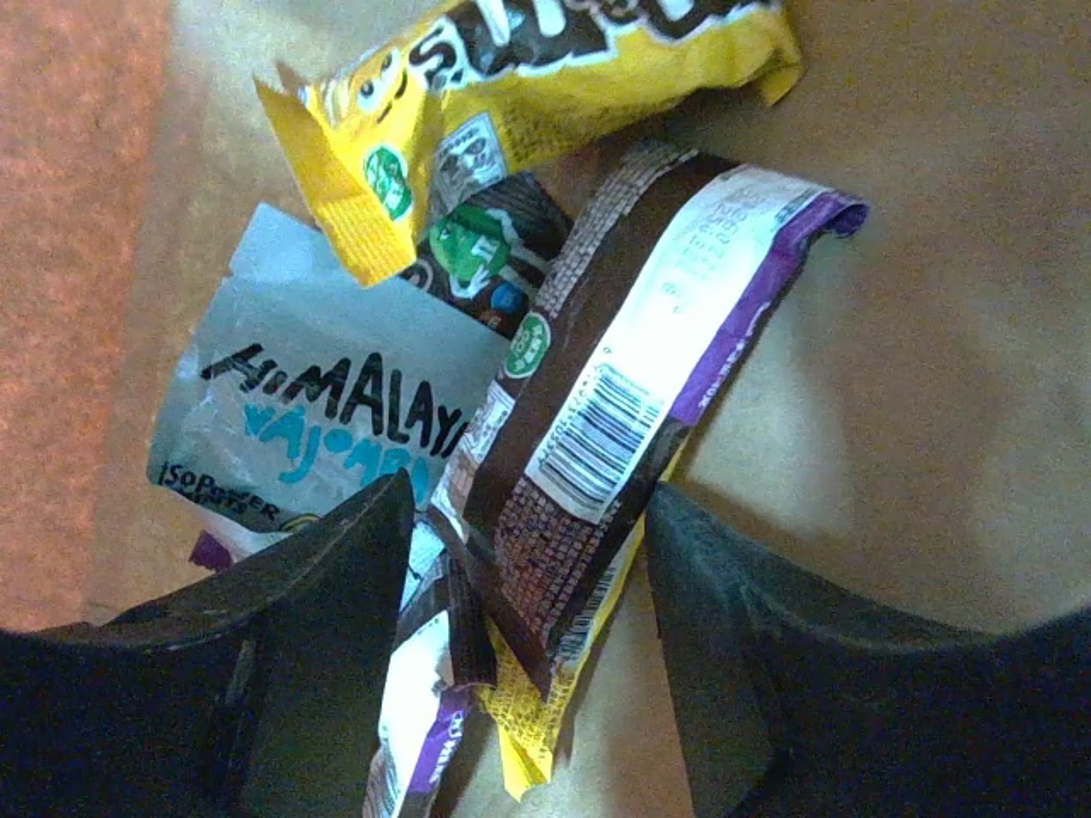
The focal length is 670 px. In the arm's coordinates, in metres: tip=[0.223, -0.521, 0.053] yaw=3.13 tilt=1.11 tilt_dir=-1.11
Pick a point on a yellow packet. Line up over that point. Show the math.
Yellow packet: pixel (490, 89)
Where the gripper would land: (525, 498)
Error right in the image ~ 0.009 m, ignoring height (the point only appears left of the landing spot because of the viewpoint)
Error up in the image ~ 0.082 m
Image right, in the arm's axes = (cos(yaw), sin(yaw)) = (cos(3.13), sin(3.13)) = (-1.000, 0.012)
Image up, in the arm's axes = (-sin(yaw), cos(yaw)) = (-0.012, -1.000)
Move = error right * image right + error up * image up = 0.009 * (-1.000, 0.012) + 0.082 * (-0.012, -1.000) = (-0.010, -0.082) m
New position = tip + move = (0.223, -0.521) + (-0.010, -0.082) = (0.213, -0.603) m
Distance to move = sqrt((-0.010)**2 + (-0.082)**2) = 0.083 m
Lined up to begin with (within 0.02 m)? 0.083 >= 0.02, so no
